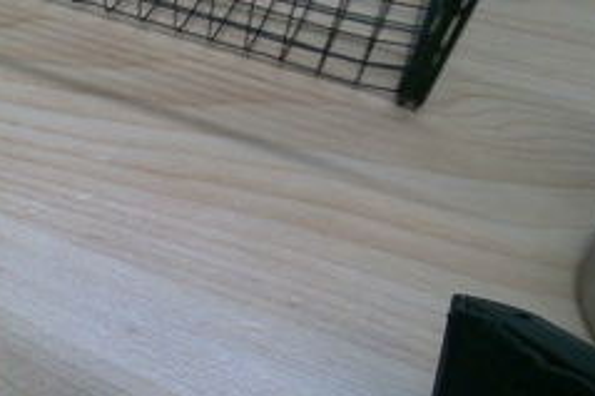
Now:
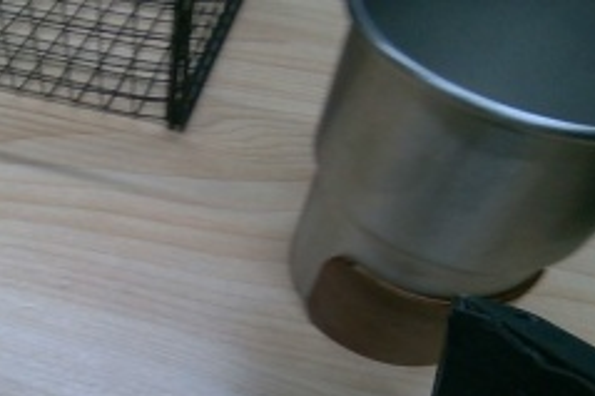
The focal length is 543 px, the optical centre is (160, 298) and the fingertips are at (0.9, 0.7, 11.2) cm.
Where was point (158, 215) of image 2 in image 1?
[399, 219]
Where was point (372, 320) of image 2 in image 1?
out of view
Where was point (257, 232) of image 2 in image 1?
[529, 254]
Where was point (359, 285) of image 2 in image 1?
out of view
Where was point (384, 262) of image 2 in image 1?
out of view
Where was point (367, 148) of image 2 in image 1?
out of view
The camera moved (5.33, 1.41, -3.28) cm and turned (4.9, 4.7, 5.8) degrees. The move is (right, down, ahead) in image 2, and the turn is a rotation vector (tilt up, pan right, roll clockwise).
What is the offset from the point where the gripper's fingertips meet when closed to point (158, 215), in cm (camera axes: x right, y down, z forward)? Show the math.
Same point in image 1: (399, 219)
Lens distortion: small
Corrected for the turn = (399, 219) rotated by (-4.9, -4.7, -5.8) degrees = (339, 247)
Shift in x = 339 - 158 = 181 px
Pixels from centre = 339 - 160 = 179 px
Depth = (focal length * move right - pixels from centre * move ahead) / shift = (543 * 5.33 - 179 * (-3.28)) / 181 = (2894.19 - (-587.12)) / 181 = 3481.31 / 181 = 19.2 cm
Right of the camera = (x - centre x) * depth / focal length = (158 - 160) * 19.2 / 543 = -0.1 cm
Down from the camera = (y - centre y) * depth / focal length = (215 - 298) * 19.2 / 543 = -2.9 cm
From the fingertips = (right, down, depth) - fingertips = (-0.1, -2.9, 19.2) - (0.9, 0.7, 11.2) = (-1.0, -3.6, 8.0) cm
Would closing now pinch that exact spot? no
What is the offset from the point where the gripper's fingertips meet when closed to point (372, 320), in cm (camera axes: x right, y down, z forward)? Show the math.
Same point in image 1: out of view, so can't triangulate
Depth ~ 14.7 cm
Right of the camera = (x - centre x) * depth / focal length = (372 - 160) * 14.7 / 543 = 5.7 cm
Down from the camera = (y - centre y) * depth / focal length = (320 - 298) * 14.7 / 543 = 0.6 cm
From the fingertips = (right, down, depth) - fingertips = (5.7, 0.6, 14.7) - (0.9, 0.7, 11.2) = (4.8, -0.1, 3.5) cm
Would closing now pinch that exact spot? no
